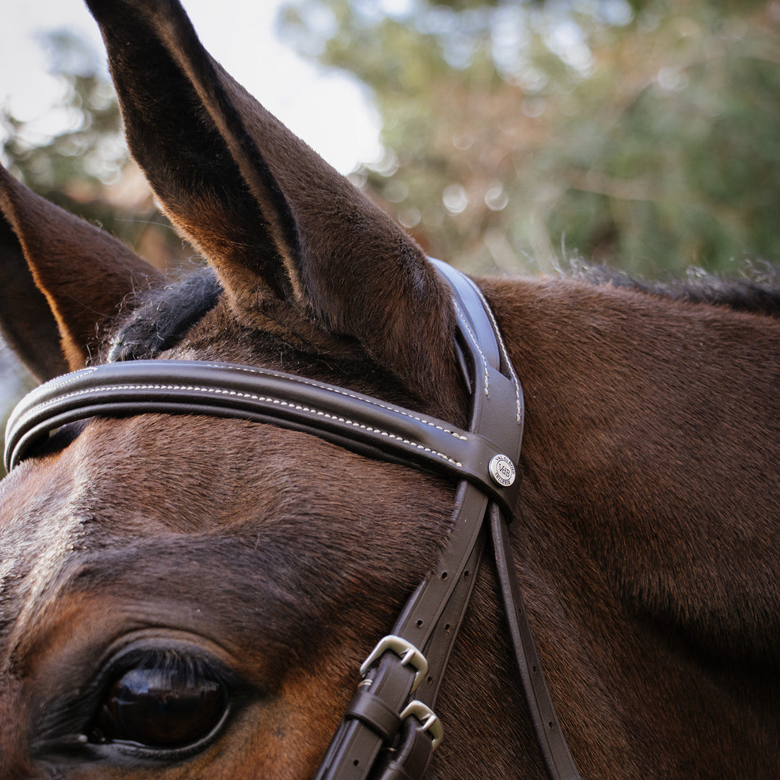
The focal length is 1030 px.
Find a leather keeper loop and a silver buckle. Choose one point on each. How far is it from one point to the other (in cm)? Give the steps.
Leather keeper loop: at (374, 714), depth ≈ 36.2 cm
Silver buckle: at (403, 655), depth ≈ 37.3 cm
Offset in the image plane ≈ 2.1 cm
Depth offset = 37.3 − 36.2 = 1.1 cm
Distance = √(offset in the image plane² + depth offset²) = √(2.1² + 1.1²) = 2.4 cm
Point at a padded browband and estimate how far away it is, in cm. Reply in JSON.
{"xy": [277, 408], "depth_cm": 40.1}
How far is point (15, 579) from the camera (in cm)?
36.8
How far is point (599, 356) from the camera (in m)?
0.45
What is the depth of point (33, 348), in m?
0.59
